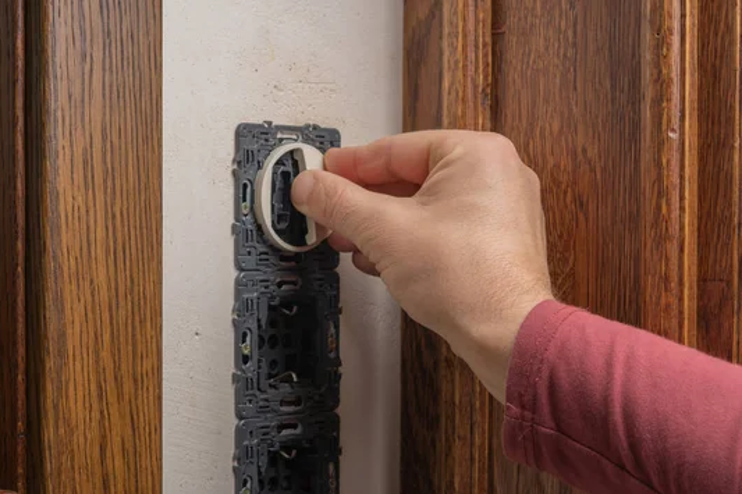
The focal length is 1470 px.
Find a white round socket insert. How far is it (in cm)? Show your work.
Location: (266, 196)
Endpoints: (287, 144), (287, 251)
Size in the image = 251 - 144 = 107 px
Actual size ≈ 5.1 cm
Depth = focal length · actual size / size in the image = 1470 · 5.1 / 107 = 70.1 cm
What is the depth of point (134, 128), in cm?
64.1
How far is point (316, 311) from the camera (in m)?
0.717
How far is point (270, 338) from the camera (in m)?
0.707
